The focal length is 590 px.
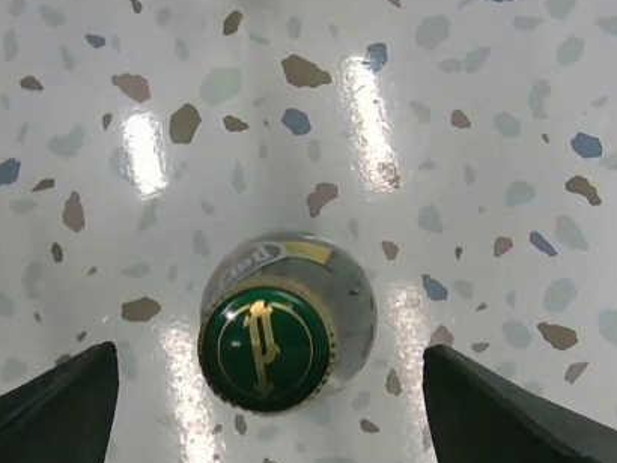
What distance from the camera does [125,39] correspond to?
1.026 ft

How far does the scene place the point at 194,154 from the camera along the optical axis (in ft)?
1.006

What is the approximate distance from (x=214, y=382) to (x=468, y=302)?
0.686 ft

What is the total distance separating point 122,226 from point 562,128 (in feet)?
0.747

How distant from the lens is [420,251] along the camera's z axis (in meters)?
0.301

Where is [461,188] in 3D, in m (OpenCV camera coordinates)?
(0.076, -0.021, 0.305)

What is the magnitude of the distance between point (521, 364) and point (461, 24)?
0.173 metres

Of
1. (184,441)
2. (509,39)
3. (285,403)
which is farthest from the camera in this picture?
(509,39)

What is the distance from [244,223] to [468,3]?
158 millimetres

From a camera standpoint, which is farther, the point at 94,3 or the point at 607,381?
the point at 94,3

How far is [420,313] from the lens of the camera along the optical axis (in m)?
0.298

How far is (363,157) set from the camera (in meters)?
0.306

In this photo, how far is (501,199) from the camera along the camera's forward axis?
0.304 meters

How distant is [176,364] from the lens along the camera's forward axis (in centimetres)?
29.6

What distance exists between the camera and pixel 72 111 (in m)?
0.309

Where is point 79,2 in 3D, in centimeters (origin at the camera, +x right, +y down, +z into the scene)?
(-12.1, -12.0, 31.5)

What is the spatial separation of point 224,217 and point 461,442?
8.09 inches

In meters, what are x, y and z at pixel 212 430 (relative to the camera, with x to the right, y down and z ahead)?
(-0.049, 0.102, 0.292)

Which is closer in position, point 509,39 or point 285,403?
point 285,403

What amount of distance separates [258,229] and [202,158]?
4.7 centimetres

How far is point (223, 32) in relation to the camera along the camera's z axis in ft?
1.026

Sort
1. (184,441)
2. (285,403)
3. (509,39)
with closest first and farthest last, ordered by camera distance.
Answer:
(285,403) < (184,441) < (509,39)

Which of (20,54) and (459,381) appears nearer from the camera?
(459,381)
